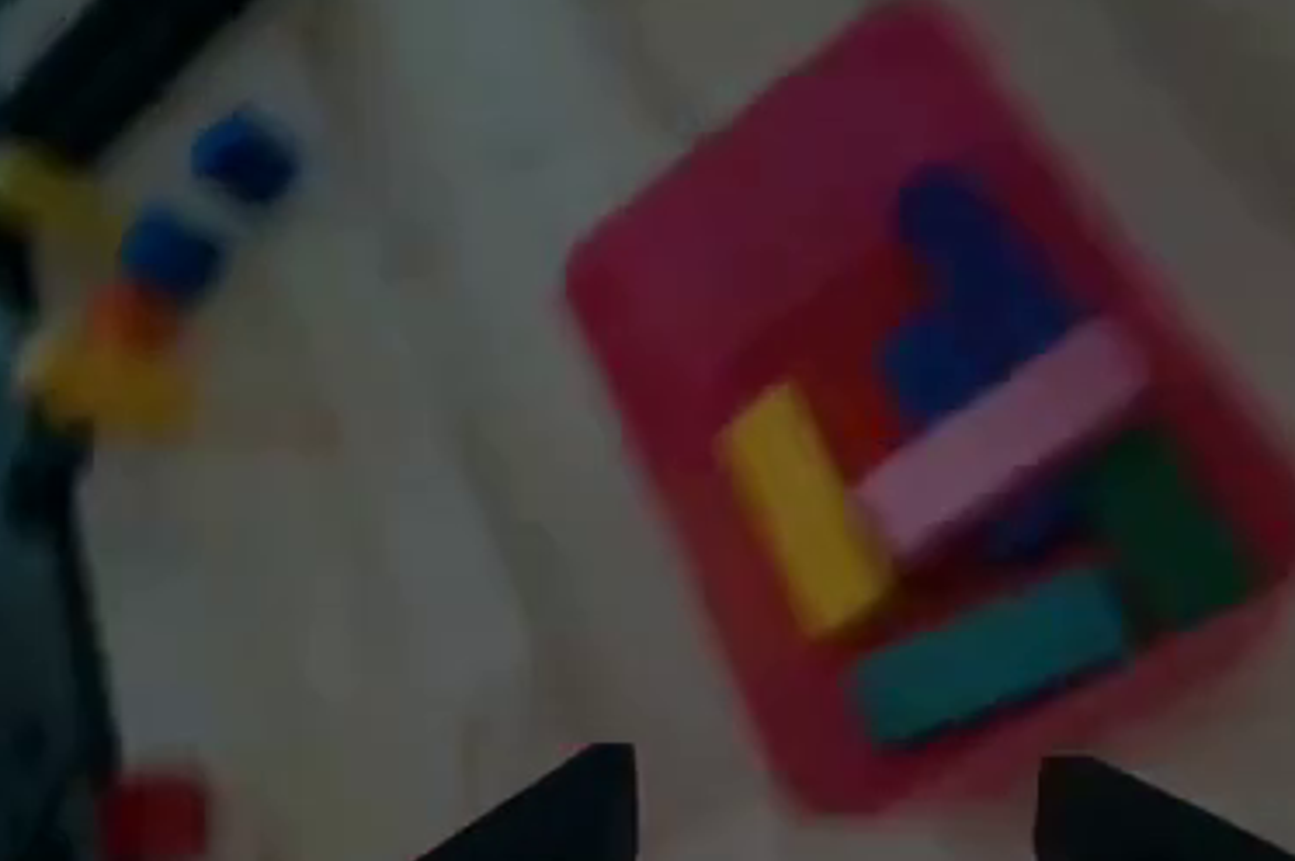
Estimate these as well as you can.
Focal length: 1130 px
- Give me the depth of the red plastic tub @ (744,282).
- 0.344 meters
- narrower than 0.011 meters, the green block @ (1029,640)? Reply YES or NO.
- NO
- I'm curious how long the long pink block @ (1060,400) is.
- 0.076 meters
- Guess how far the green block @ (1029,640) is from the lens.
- 0.281 meters
